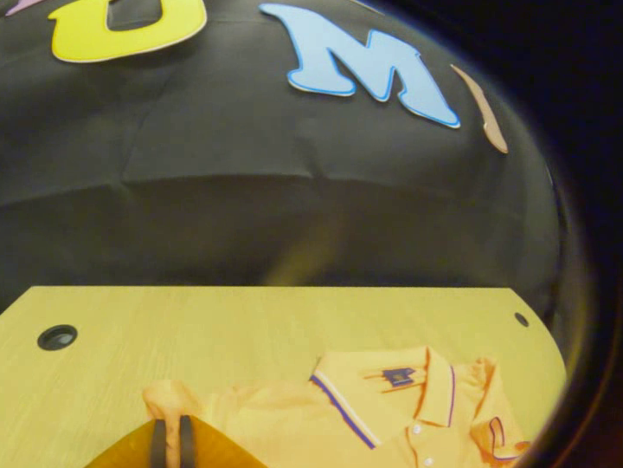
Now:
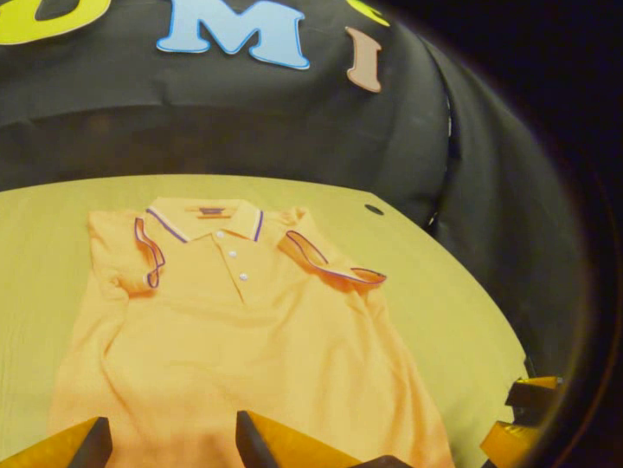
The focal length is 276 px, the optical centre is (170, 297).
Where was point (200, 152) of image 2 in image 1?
[358, 249]
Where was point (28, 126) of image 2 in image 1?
[121, 194]
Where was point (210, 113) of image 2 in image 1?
[371, 192]
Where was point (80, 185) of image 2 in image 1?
[200, 294]
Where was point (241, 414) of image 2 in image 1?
out of view
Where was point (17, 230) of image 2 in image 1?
[104, 389]
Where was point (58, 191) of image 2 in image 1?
[168, 304]
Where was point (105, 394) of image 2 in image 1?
out of view
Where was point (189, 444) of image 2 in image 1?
out of view
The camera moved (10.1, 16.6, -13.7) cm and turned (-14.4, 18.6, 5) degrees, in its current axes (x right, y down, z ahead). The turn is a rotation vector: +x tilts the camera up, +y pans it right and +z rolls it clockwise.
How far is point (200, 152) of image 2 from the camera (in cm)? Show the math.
Match in image 1: (358, 249)
Lens distortion: too large to triangulate
Depth by eye ≈ 55.6 cm
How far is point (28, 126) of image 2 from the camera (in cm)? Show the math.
Match in image 1: (121, 194)
Lens distortion: too large to triangulate
Depth by eye ≈ 46.0 cm
